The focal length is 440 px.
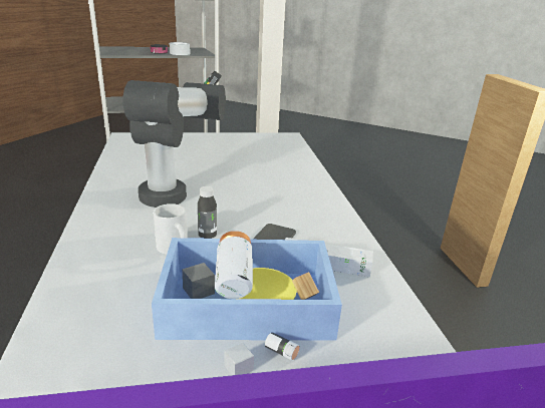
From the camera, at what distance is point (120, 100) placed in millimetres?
2416

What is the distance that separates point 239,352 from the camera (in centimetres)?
66.1

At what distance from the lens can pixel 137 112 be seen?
1026 millimetres

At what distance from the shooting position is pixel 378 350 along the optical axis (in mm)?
721

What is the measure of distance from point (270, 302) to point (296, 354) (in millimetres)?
92

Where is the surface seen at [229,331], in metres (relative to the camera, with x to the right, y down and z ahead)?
(-0.070, 0.208, 0.720)

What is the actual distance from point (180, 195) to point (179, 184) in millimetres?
46

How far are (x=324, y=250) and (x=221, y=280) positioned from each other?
0.742 feet

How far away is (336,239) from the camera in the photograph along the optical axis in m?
1.040

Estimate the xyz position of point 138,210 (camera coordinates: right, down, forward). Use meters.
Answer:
(-0.339, 0.016, 1.124)

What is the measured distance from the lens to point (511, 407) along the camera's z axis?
1.052 feet

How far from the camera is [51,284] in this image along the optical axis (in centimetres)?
84.0

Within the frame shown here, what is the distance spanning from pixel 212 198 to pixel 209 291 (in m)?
0.238

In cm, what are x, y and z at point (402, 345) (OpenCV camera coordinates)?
(21.9, 23.8, 73.4)

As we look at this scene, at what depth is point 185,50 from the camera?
7.361 ft

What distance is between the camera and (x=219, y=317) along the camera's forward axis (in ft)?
2.315
